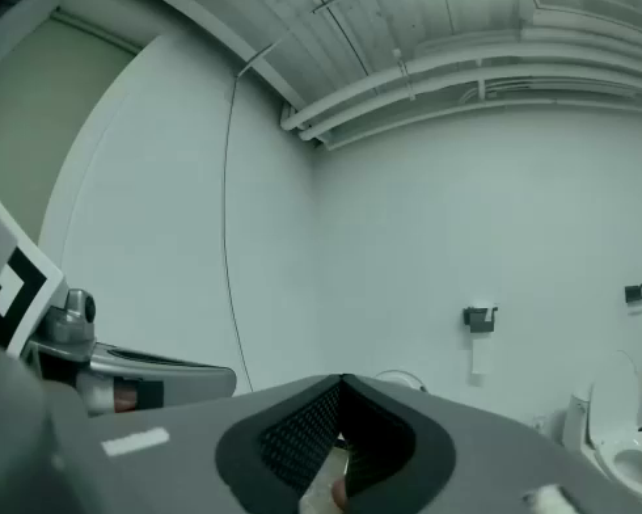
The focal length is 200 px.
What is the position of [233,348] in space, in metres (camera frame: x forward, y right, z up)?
(0.876, -0.434, -0.431)

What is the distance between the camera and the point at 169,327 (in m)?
0.668

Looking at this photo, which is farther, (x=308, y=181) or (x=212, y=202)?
(x=308, y=181)

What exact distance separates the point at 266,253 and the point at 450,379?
1.332 metres

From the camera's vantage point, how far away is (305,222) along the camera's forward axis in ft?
5.152

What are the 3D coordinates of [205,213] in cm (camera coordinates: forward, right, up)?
(89.9, -55.4, 21.7)

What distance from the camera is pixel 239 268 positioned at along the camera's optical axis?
39.58 inches

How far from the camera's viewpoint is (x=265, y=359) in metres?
1.001

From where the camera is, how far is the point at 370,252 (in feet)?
4.392

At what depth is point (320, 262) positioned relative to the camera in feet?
5.094

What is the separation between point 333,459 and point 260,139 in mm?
2301

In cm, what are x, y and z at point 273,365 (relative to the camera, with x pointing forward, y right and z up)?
(103.2, -28.8, -61.1)

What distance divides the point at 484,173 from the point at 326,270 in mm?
1289

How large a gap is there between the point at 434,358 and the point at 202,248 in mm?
1372

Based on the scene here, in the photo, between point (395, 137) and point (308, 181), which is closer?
point (395, 137)

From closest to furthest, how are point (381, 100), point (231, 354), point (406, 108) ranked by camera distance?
1. point (231, 354)
2. point (381, 100)
3. point (406, 108)

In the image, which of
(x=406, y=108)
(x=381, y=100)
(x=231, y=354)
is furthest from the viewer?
(x=406, y=108)

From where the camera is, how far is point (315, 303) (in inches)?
57.92

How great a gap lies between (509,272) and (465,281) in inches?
10.30

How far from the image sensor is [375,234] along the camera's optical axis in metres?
1.343

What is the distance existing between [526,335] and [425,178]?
3.803 ft

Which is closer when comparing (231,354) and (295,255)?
(231,354)

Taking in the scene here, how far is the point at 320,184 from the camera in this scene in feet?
5.662
